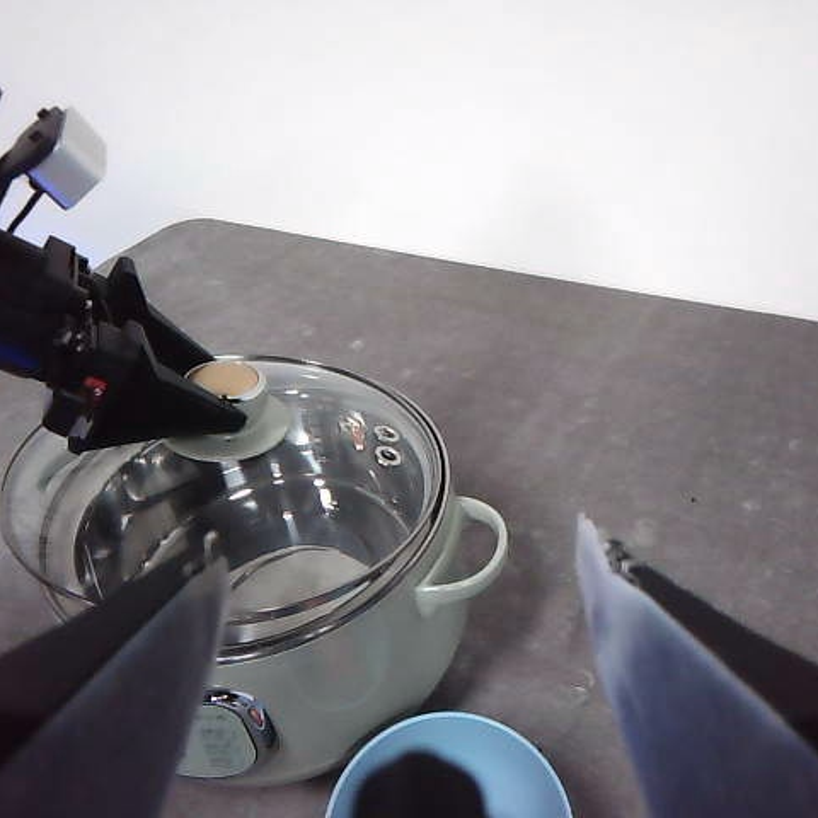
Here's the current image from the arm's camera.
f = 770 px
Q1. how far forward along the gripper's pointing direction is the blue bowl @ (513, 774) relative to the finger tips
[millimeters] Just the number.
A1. 190

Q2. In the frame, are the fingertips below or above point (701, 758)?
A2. above

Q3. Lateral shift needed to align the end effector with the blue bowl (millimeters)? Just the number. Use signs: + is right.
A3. 56

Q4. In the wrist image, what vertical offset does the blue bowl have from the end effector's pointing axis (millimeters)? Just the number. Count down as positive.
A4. 252

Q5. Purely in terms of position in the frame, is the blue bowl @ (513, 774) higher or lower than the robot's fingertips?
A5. lower

